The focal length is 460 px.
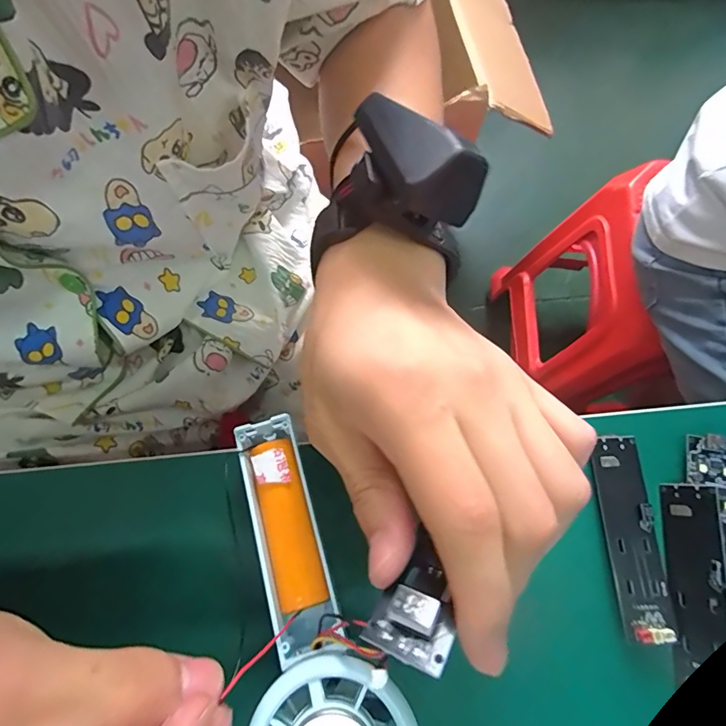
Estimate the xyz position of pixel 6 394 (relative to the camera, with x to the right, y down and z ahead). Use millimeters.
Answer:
(-299, 27, 384)

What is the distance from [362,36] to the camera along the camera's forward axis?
0.276 m

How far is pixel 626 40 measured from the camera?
1.307 metres

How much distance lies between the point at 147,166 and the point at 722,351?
20.64 inches

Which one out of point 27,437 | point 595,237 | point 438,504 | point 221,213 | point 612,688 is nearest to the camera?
point 438,504

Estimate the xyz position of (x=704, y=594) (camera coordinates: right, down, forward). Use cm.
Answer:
(15.4, 10.4, 20.6)

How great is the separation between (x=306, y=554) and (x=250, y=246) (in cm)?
27.7

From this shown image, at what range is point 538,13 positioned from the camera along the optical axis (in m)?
1.369

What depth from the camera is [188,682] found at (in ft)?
0.469

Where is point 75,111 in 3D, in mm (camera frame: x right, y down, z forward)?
(-137, -120, 219)

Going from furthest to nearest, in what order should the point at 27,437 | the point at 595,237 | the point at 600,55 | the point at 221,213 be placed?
1. the point at 600,55
2. the point at 595,237
3. the point at 27,437
4. the point at 221,213

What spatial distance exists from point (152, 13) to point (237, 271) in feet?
0.696

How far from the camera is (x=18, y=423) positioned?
0.367 m

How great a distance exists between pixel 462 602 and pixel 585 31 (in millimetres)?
1762

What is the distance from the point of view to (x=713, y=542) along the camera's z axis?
0.208 metres

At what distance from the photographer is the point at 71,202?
240mm

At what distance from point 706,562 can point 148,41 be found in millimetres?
349

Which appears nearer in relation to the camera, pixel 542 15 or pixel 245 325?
pixel 245 325

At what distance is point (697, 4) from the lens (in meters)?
1.238

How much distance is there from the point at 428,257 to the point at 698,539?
0.181 metres

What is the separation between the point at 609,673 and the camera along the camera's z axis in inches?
8.21

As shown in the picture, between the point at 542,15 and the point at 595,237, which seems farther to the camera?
the point at 542,15

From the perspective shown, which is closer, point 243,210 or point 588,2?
point 243,210
